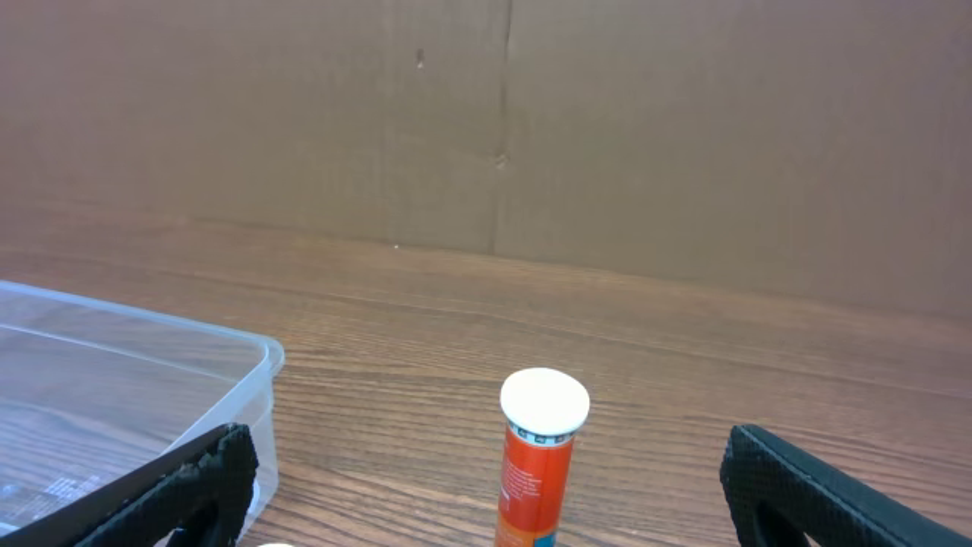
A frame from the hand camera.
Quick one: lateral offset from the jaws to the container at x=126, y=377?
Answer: Left: 235 mm.
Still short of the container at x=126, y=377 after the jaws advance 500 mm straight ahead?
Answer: No.
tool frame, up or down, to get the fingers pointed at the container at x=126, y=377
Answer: Down.
